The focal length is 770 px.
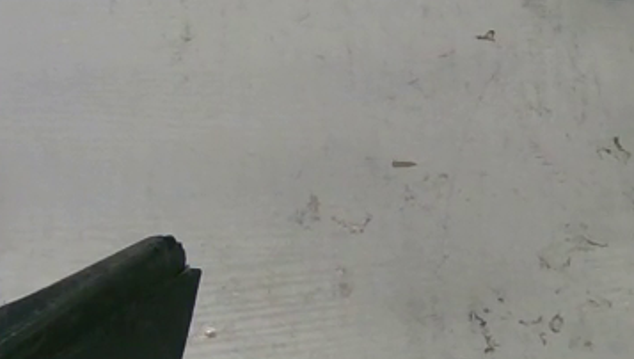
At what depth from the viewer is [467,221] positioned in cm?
38.7

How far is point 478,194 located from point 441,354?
84 millimetres

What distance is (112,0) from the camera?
0.394m

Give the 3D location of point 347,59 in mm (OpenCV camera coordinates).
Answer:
(17, -62, 402)

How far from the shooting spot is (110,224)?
0.363 m

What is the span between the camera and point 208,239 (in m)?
0.367

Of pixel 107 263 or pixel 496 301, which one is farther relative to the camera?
pixel 496 301

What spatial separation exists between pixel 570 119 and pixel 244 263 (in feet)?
0.633

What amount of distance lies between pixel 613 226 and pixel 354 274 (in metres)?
0.145

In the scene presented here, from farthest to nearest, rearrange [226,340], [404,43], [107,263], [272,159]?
[404,43], [272,159], [226,340], [107,263]

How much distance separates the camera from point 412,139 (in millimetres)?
395

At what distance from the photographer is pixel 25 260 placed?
354 mm

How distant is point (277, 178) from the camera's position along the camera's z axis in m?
0.380

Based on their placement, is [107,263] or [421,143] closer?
[107,263]

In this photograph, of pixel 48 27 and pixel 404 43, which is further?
pixel 404 43

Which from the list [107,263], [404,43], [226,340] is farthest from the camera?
[404,43]

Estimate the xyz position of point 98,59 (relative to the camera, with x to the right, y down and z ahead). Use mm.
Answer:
(-102, -57, 384)

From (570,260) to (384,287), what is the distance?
0.333ft

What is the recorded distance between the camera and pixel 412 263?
1.235 ft

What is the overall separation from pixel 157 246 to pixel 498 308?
0.269 metres

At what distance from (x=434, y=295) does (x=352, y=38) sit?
5.54 inches

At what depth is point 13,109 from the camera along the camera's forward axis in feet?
1.220

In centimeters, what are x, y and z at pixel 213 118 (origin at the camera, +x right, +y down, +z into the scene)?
(-4.8, -3.0, 38.4)
